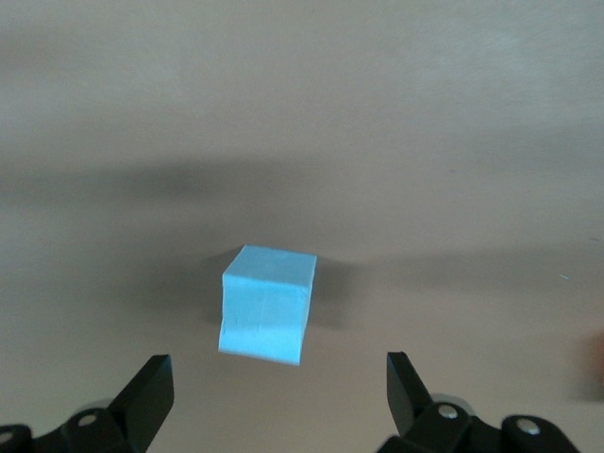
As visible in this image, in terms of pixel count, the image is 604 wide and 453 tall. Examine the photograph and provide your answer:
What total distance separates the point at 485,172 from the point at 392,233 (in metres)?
0.078

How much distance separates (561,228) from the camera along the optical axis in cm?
26.3

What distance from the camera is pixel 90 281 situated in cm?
31.5

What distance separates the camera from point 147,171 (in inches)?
11.19

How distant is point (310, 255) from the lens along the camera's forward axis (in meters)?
0.287

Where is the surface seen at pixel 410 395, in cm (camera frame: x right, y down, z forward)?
(3.4, 5.3, 11.5)

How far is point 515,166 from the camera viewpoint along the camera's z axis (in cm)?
25.4

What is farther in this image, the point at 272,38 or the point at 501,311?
the point at 501,311

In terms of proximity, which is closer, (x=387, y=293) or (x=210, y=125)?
(x=210, y=125)

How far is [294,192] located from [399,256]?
94 millimetres

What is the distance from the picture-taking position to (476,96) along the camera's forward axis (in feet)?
0.800

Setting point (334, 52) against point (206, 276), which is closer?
point (334, 52)

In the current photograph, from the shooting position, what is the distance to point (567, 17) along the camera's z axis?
0.225 metres

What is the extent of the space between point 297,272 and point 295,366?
0.122 metres

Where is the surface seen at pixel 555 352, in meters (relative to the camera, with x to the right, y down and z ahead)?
(0.203, 0.101, 0.292)

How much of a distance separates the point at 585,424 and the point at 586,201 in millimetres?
197

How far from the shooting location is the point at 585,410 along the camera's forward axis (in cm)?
30.5

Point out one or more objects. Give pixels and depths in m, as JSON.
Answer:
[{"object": "blue block", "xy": [267, 304], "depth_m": 0.224}]
